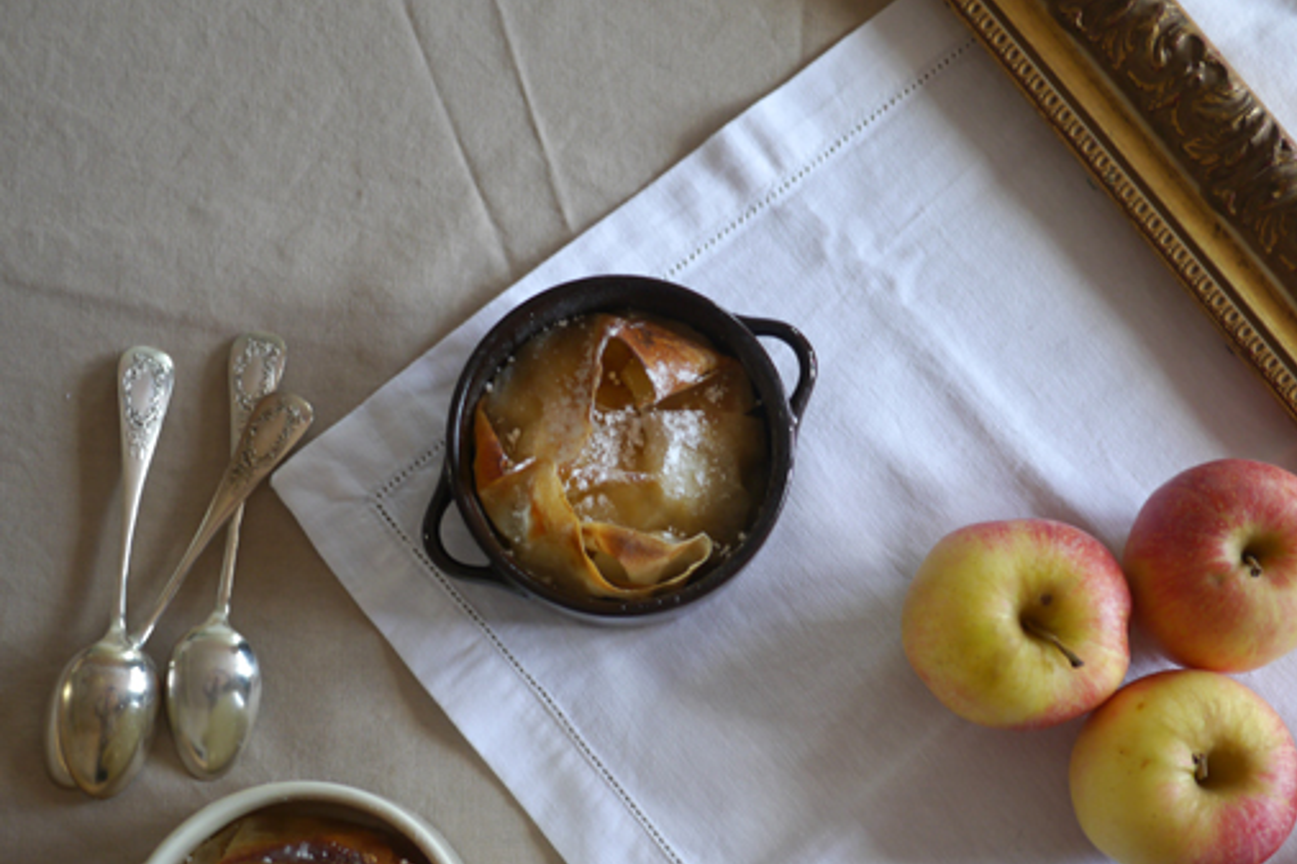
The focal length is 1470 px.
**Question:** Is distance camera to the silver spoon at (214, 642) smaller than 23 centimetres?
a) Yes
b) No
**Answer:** b

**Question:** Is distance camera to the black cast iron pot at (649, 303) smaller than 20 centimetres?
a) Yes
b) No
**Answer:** b

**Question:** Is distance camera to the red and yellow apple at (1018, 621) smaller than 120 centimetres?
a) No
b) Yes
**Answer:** b

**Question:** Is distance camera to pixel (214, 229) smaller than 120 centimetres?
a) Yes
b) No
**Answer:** a

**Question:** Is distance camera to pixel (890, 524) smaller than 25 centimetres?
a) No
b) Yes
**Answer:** a

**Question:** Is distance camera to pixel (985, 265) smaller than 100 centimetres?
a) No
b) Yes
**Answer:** b

